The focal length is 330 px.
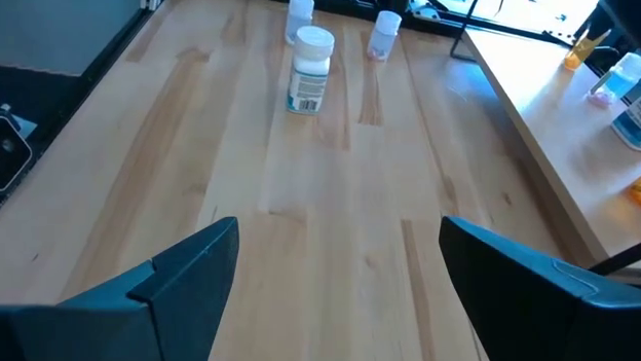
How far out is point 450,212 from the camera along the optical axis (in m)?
0.328

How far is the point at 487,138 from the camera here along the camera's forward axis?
0.419 metres

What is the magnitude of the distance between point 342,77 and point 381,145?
0.127 meters

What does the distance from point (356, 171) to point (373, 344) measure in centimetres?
16.4

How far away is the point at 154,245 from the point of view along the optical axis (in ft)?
0.810

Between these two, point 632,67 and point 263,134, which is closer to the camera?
point 263,134

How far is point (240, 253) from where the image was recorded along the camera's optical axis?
257 millimetres

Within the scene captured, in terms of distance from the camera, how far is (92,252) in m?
0.233

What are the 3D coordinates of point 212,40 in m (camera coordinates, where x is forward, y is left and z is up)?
(0.443, 0.144, 0.185)

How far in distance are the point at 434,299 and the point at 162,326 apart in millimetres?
239

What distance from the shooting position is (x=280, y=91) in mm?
401

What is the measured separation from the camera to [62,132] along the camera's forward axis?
298 millimetres

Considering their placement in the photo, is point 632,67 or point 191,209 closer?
point 191,209

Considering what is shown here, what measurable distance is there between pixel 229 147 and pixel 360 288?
0.588ft

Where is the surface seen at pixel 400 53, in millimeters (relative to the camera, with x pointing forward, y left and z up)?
(519, -123, 195)

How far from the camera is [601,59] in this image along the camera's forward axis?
20.51 inches

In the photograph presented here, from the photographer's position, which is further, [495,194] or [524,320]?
[495,194]
